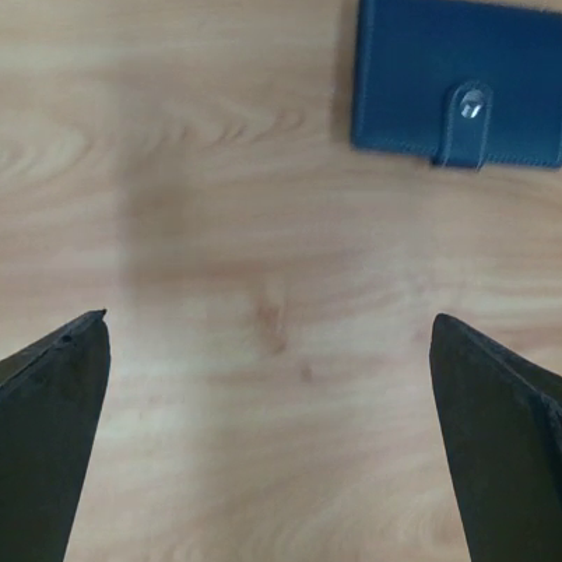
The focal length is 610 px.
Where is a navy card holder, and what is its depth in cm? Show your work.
Pixel: (466, 65)
Edges: (452, 167), (472, 1)
Apparent size = sqrt((472 - 452)**2 + (167 - 1)**2) = 167 px
True size ~ 7.6 cm
Depth = focal length * true size / apparent size = 610 * 7.6 / 167 = 27.8 cm
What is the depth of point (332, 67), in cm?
28.8
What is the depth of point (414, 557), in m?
0.316
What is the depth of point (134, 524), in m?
0.295
